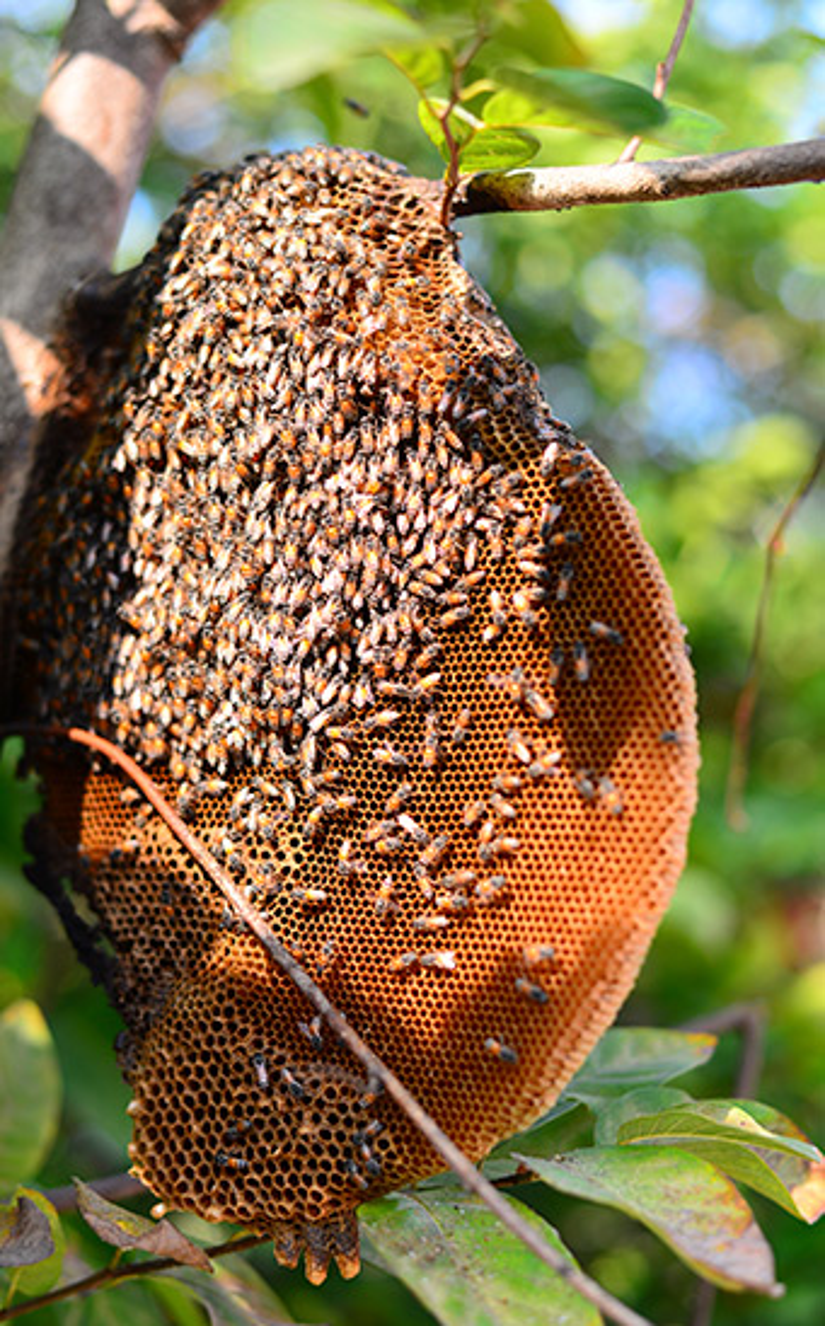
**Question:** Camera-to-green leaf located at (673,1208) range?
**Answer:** approx. 35.1 centimetres

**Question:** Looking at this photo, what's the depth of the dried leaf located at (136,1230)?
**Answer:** approx. 38.5 centimetres

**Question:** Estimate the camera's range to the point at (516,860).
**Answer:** approx. 38.5 centimetres

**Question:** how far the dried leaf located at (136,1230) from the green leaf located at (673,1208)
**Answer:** approx. 13.2 centimetres

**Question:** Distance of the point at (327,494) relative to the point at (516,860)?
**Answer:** approx. 10.9 centimetres

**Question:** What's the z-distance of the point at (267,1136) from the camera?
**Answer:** approx. 40.0 centimetres

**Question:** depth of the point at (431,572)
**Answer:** approx. 39.9 centimetres

